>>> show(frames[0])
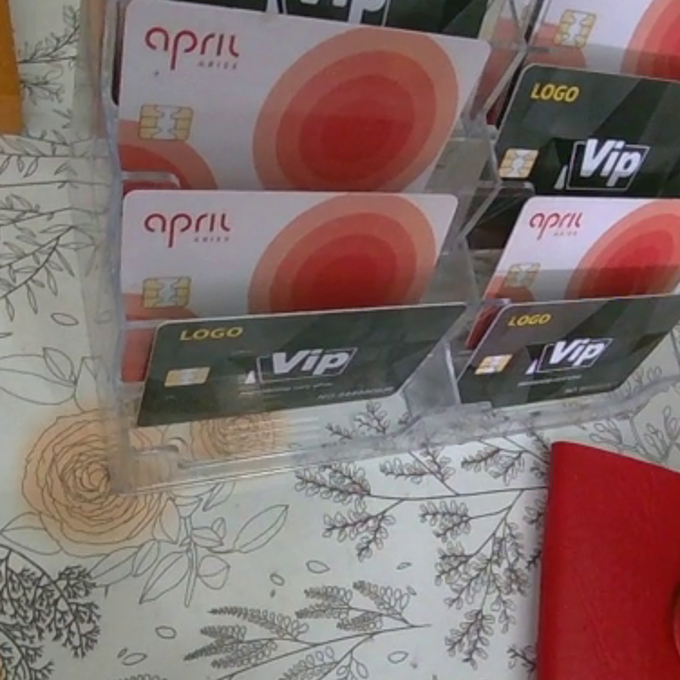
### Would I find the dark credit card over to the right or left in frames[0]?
left

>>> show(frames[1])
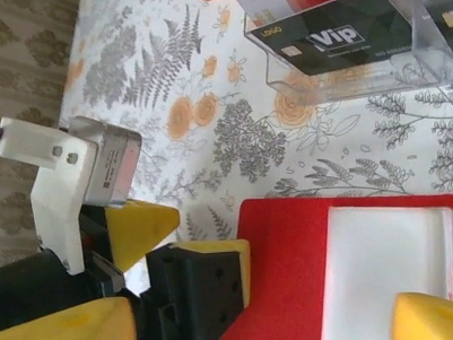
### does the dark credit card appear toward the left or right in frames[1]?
right

